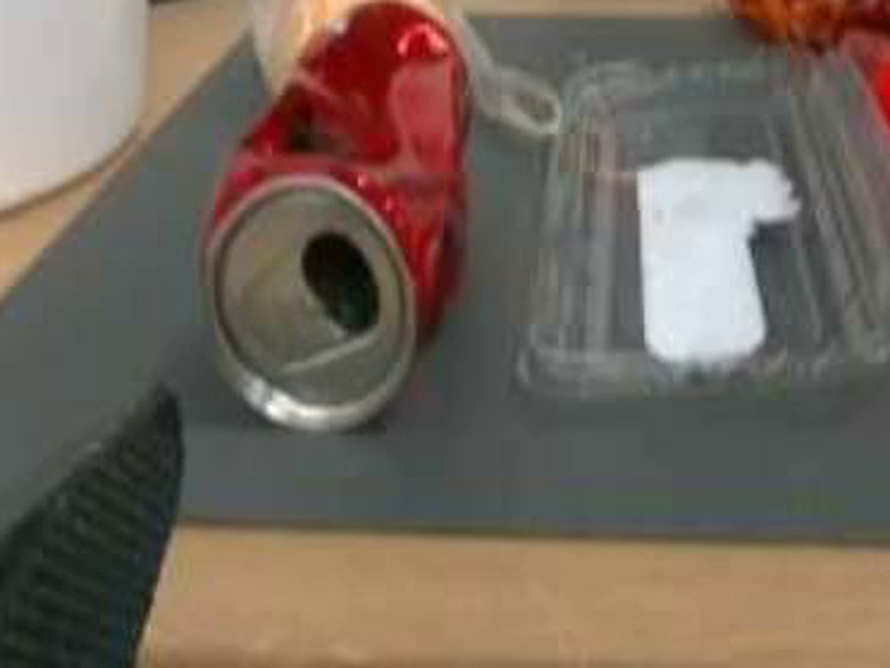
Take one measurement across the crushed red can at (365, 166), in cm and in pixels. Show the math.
Actual size ≈ 13.5 cm
Edges: (260, 413), (430, 16)
Apparent size = √((430 - 260)² + (413 - 16)²) = 432 px
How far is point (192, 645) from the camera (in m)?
0.24
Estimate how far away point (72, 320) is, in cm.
35.5
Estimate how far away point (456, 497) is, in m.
0.28
